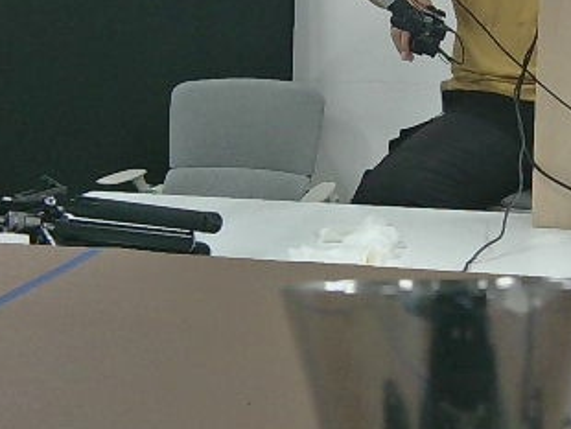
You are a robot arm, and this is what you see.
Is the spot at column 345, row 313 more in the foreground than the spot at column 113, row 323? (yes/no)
yes
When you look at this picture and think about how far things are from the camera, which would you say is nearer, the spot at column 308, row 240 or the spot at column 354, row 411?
the spot at column 354, row 411
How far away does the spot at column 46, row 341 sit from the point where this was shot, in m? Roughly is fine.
0.51 m
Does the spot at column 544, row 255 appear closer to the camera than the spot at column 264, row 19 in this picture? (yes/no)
yes
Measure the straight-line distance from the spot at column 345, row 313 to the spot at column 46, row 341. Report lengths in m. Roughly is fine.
0.35 m
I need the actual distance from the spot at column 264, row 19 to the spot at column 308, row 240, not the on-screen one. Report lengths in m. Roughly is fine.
1.42 m
